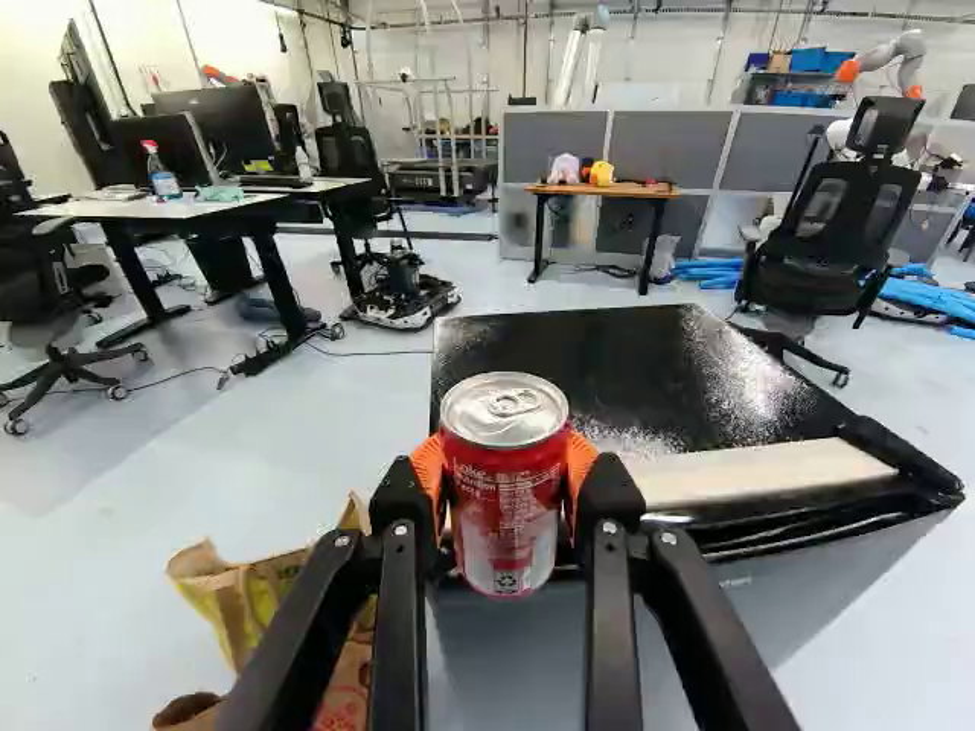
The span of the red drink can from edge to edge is 0.05 m.
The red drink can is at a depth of 0.16 m.
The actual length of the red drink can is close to 0.12 m.
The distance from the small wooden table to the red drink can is 2.71 m.
